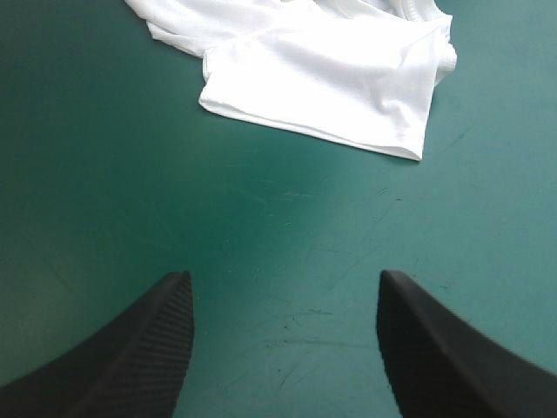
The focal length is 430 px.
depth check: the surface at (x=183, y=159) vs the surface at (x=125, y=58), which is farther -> The surface at (x=125, y=58) is deeper.
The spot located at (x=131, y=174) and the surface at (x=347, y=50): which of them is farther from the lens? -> the surface at (x=347, y=50)
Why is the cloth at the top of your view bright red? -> It isn't red; it's white.
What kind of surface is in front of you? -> It is a flat, dark green surface, like a tabletop or mat.
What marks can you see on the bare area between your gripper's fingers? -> Thin scratches and scuffs
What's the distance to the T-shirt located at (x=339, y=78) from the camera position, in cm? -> Around 37.2 cm.
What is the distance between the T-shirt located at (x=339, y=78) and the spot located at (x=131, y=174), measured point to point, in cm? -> approx 19.0 cm
